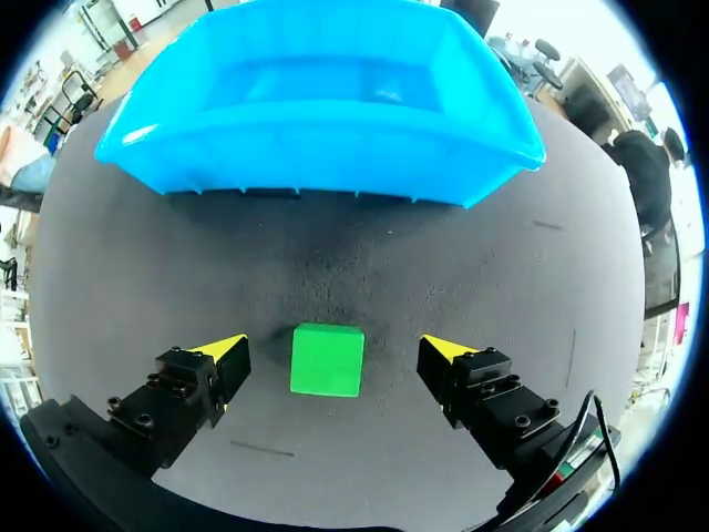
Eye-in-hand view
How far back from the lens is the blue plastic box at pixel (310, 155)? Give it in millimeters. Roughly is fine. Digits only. 95
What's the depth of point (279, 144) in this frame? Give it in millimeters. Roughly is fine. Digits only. 86
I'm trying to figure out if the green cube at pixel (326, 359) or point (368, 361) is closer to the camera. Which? green cube at pixel (326, 359)
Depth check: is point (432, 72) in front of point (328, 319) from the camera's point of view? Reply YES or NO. NO.
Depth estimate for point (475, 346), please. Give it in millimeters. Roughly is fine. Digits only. 119
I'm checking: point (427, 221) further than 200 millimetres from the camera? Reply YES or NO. NO.
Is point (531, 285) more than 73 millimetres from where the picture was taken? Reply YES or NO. YES.
